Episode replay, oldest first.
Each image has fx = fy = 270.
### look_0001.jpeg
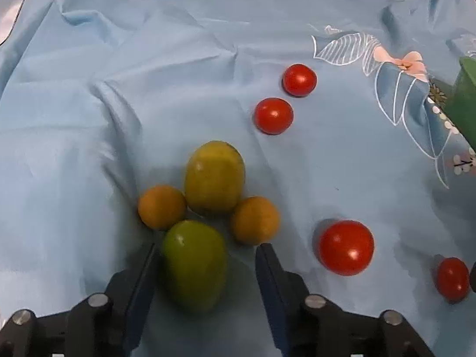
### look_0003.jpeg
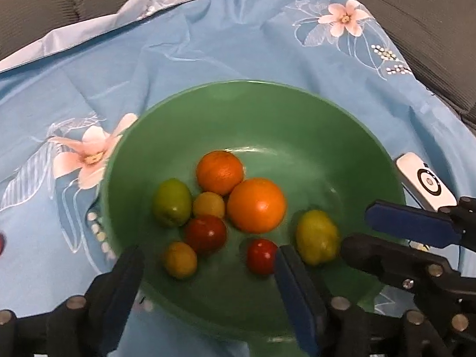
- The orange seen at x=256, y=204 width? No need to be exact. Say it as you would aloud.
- Five centimetres
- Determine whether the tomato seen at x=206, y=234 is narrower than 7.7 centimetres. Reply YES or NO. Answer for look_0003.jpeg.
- YES
